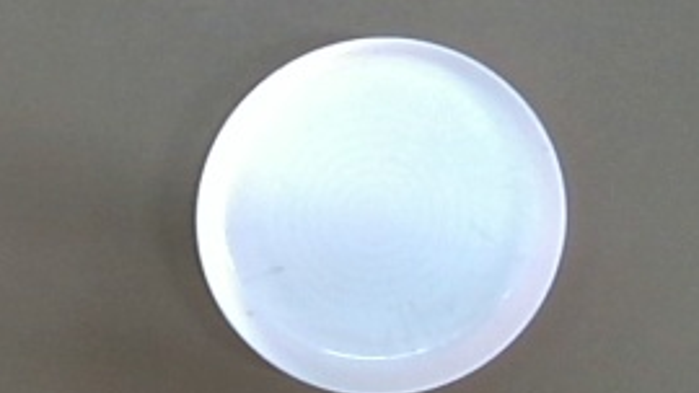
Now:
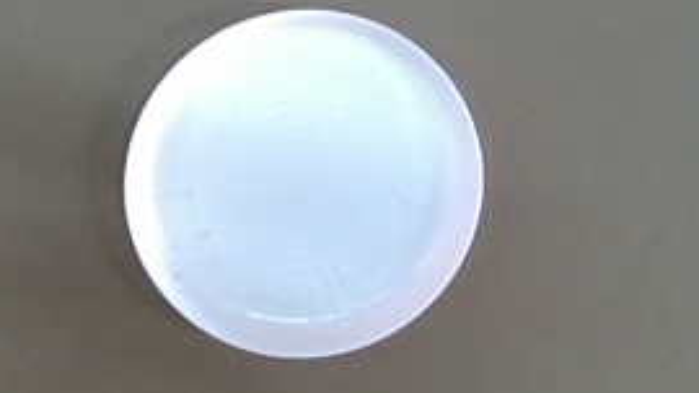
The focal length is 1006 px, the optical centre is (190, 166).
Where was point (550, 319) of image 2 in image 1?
[639, 357]
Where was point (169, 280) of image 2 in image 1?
[242, 316]
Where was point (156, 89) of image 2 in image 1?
[228, 120]
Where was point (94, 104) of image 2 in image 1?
[165, 137]
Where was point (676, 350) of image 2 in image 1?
out of view
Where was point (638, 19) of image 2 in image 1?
out of view
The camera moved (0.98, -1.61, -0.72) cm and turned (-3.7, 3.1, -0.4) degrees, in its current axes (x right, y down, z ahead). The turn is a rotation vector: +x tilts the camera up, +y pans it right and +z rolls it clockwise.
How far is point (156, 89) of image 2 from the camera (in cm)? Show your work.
Match in image 1: (228, 120)
Lens distortion: small
With the camera's turn undone = (228, 120) rotated by (3.7, -3.1, 0.4) degrees = (174, 55)
Shift in y = 55 - 89 = -34 px
Pixels from centre = 55 - 166 = -111 px
Depth = (focal length × move down - pixels from centre × move ahead) / shift = (1006 × (-1.61) - (-111) × (-0.72)) / (-34) = (-1619.66 - 79.92) / (-34) = -1699.58 / (-34) = 50.0 cm
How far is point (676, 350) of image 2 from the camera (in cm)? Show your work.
Match in image 1: out of view, so can't triangulate
Depth by eye ≈ 55.6 cm
